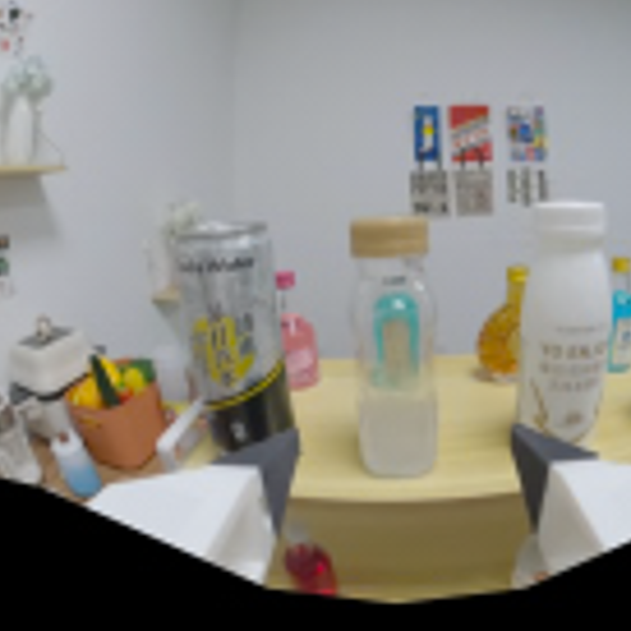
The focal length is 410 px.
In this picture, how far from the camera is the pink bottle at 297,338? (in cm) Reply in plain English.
From the viewpoint of this photo, the pink bottle at 297,338 is 33.0 centimeters away.

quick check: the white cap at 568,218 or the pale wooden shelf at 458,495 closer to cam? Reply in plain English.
The white cap at 568,218 and the pale wooden shelf at 458,495 differ in depth, and the closer of them is the white cap.

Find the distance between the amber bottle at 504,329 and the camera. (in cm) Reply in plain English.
The amber bottle at 504,329 has a depth from the camera of 29.1 centimeters.

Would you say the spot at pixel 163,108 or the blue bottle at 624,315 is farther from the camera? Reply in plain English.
Out of the spot at pixel 163,108 and the blue bottle at 624,315, the one further from the camera is the spot at pixel 163,108.

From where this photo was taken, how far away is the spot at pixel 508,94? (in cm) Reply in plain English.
In camera coordinates, the spot at pixel 508,94 has a depth of 160.2 centimeters.

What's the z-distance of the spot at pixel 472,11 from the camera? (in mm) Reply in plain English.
The z-distance from the camera to the spot at pixel 472,11 is 1502 millimeters.

